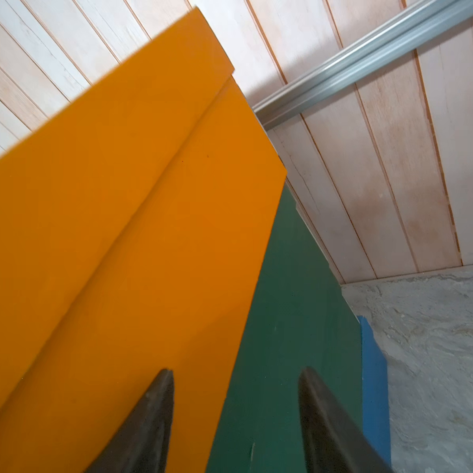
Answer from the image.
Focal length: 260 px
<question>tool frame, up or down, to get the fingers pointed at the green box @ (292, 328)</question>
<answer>In the end effector's frame, pointing straight at the green box @ (292, 328) requires the gripper to move down.</answer>
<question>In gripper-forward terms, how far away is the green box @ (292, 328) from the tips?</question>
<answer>Looks like 91 mm.</answer>
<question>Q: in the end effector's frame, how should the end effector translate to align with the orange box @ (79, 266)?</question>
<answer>Correction is 48 mm to the left and 44 mm up.</answer>
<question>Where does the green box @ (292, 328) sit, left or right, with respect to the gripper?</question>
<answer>For the green box @ (292, 328), it's right.</answer>
